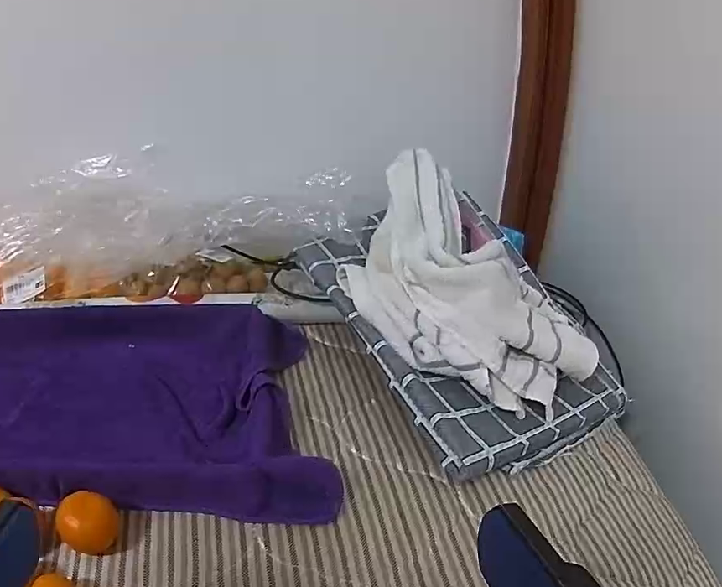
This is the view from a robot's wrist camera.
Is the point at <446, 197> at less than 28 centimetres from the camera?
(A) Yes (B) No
B
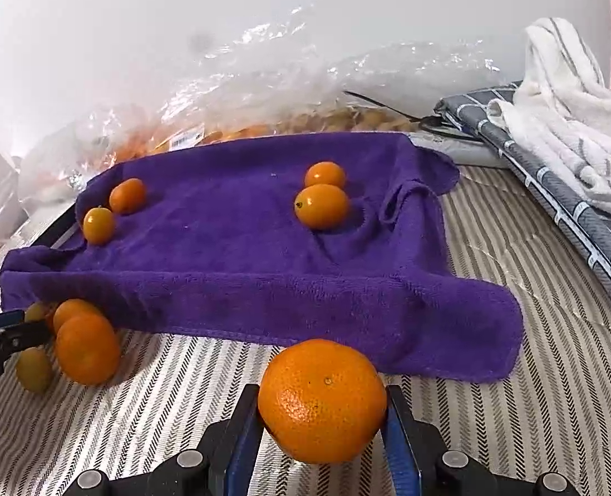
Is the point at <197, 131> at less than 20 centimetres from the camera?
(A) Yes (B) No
B
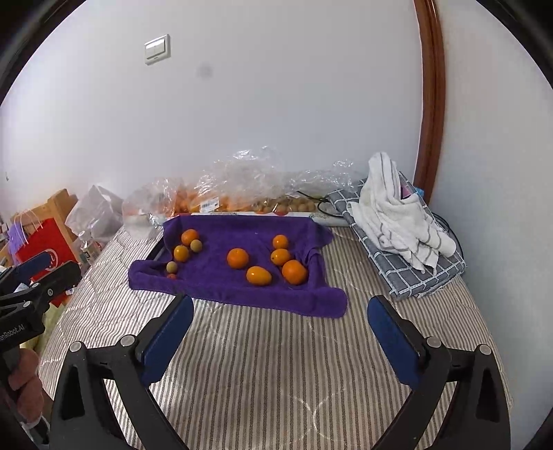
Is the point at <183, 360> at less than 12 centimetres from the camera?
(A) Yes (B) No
B
